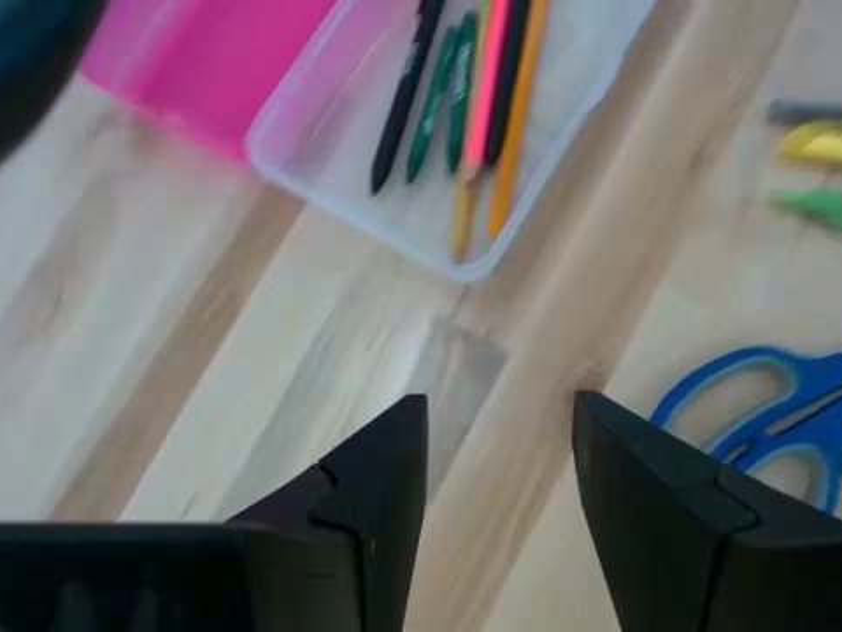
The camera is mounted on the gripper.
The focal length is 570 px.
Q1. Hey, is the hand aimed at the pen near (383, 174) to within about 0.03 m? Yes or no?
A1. no

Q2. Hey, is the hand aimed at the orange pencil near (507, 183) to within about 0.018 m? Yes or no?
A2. no

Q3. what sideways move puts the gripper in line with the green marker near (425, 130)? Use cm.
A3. It comes to 2.4 cm left.

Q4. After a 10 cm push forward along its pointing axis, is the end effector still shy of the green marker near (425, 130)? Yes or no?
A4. yes

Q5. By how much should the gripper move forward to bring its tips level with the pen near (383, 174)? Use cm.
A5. The pen near (383, 174) is 19.1 cm ahead.

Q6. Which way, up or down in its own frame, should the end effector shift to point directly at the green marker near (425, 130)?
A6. Go up.

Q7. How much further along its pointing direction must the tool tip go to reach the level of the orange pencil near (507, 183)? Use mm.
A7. Around 180 mm forward.

